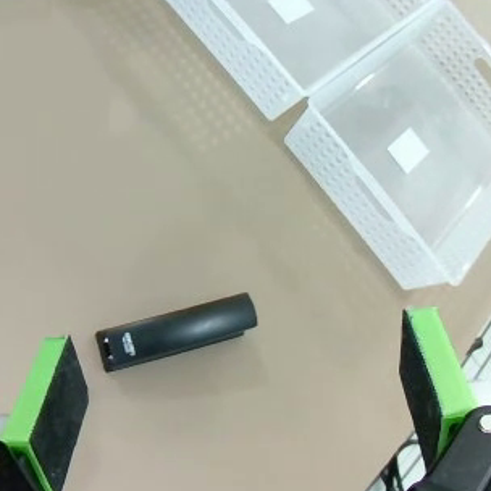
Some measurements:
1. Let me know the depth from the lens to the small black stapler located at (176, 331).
41.6 cm
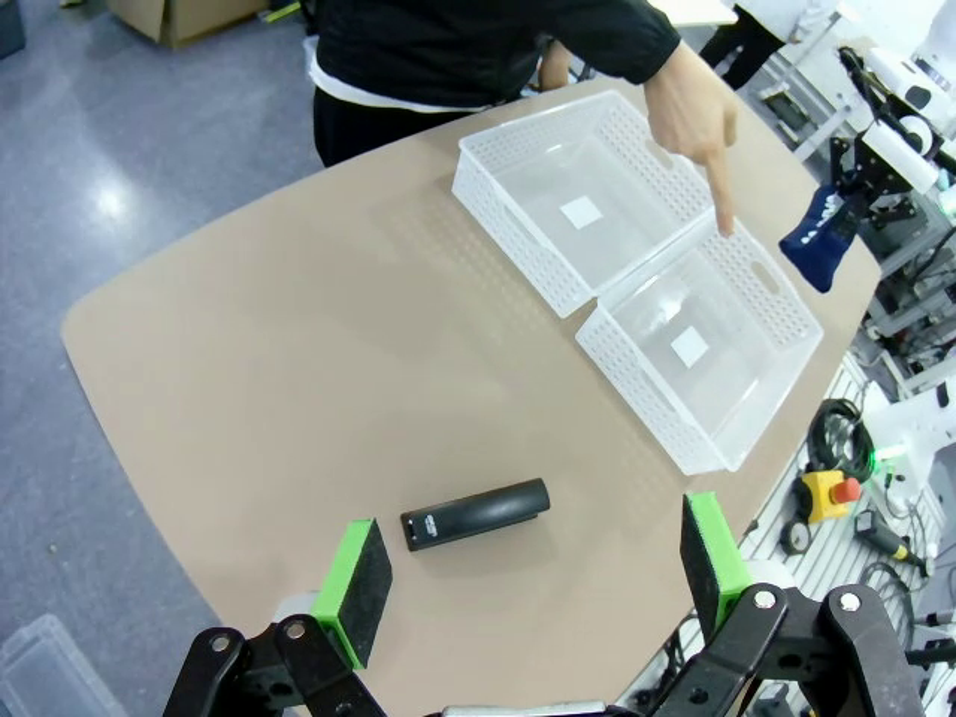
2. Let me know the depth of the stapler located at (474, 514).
41.6 cm
